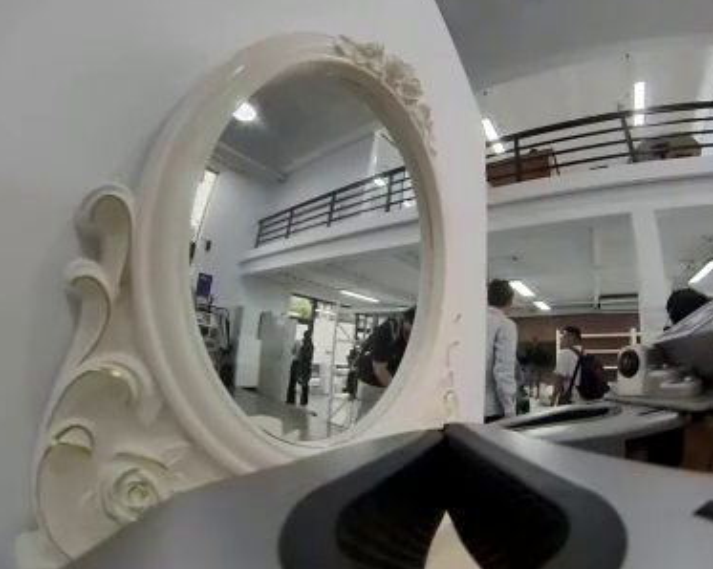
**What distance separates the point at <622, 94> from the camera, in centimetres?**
Somewhere near 224.0 cm.

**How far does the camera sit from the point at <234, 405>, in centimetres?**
Depth: 26.7 cm.

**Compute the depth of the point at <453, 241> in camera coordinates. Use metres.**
About 0.629 m from the camera.

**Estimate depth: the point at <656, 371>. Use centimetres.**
Its depth is about 10.5 cm.

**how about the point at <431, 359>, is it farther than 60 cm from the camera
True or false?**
false

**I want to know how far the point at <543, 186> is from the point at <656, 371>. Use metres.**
Roughly 2.986 m in a straight line.

